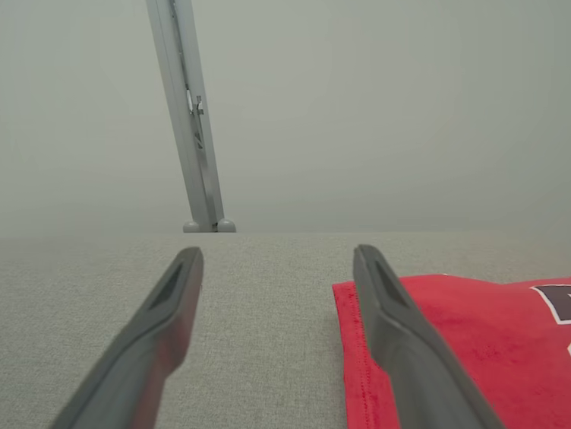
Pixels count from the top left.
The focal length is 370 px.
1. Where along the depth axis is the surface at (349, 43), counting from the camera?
0.649 meters
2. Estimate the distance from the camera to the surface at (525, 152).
0.693 meters
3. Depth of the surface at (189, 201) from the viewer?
0.812 meters
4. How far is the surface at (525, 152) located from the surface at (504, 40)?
0.201 meters
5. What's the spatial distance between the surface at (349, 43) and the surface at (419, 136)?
0.208 meters
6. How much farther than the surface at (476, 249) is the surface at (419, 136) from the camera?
0.255 meters
